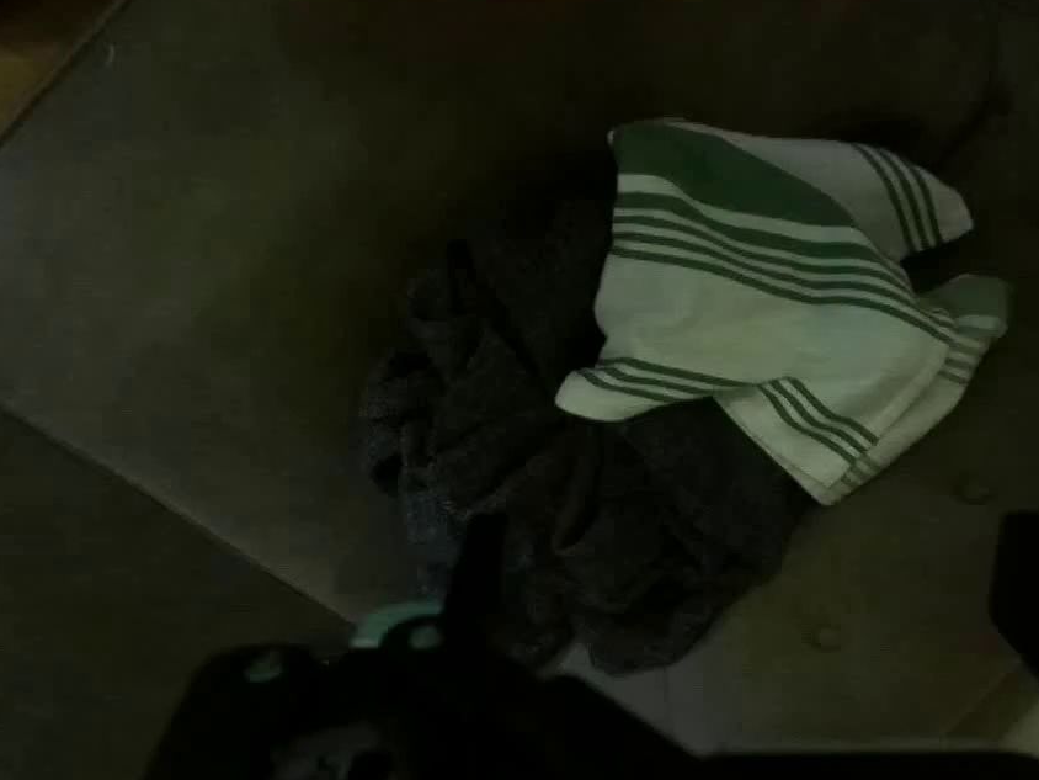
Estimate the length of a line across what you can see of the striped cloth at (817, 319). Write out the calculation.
True size ~ 30.1 cm
Edge pixels: (602, 275), (984, 353)
Size in pixels = sqrt((984 - 602)**2 + (353 - 275)**2) = 390 px
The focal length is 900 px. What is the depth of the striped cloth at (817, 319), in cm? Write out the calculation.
Depth = focal length * true size / size in pixels = 900 * 30.1 / 390 = 69.5 cm
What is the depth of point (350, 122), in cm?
65.6
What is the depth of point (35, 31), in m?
1.215
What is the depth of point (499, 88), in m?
0.674
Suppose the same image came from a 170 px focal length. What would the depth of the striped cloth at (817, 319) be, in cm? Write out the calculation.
Depth = focal length * true size / size in pixels = 170 * 30.1 / 390 = 13.1 cm
